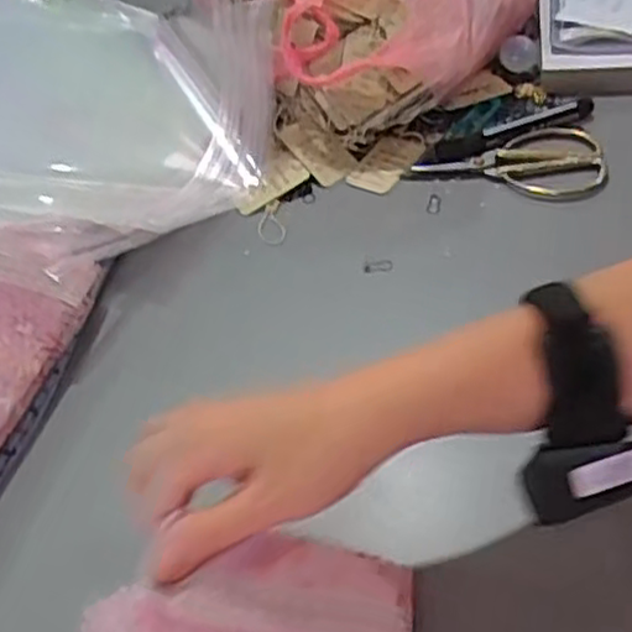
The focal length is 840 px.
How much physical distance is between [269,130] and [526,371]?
1.221 feet

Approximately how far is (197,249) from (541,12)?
39.0 cm

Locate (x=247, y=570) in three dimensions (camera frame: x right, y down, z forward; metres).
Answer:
(-0.030, 0.115, 0.384)

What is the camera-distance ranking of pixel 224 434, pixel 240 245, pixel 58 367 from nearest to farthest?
pixel 224 434 < pixel 58 367 < pixel 240 245

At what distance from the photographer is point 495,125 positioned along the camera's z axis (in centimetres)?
68.4

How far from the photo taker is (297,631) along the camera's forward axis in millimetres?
378

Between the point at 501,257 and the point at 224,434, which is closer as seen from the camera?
the point at 224,434

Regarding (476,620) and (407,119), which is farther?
(407,119)

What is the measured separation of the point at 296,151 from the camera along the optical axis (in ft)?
2.242

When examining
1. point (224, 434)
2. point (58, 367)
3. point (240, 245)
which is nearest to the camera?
point (224, 434)

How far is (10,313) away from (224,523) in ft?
0.874

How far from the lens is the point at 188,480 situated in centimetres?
37.7

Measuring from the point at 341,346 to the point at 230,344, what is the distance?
0.274 ft

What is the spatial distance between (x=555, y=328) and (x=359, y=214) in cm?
29.6

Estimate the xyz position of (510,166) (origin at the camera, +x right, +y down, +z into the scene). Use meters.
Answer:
(0.154, -0.119, 0.652)

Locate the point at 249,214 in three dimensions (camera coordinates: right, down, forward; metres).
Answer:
(-0.053, -0.081, 0.669)

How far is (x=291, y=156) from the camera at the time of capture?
0.683 meters

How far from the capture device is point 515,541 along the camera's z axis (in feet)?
1.413

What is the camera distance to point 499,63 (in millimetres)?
740

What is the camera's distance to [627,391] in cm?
37.6

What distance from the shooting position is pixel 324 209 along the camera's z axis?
2.140ft

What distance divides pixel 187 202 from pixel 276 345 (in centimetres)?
13.3
